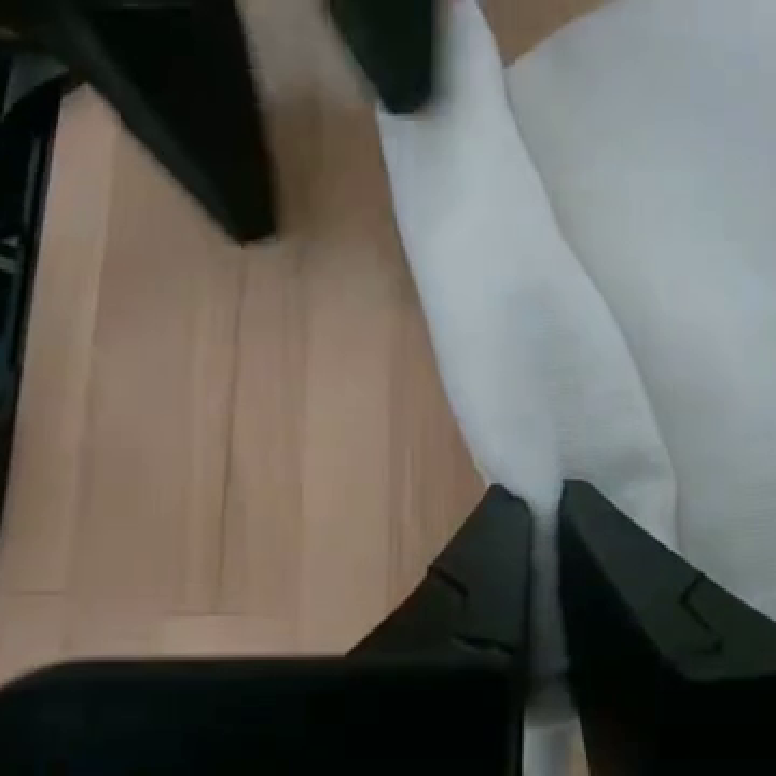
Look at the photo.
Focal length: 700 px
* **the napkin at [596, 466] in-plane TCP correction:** 0.7 cm to the right and 0.6 cm up
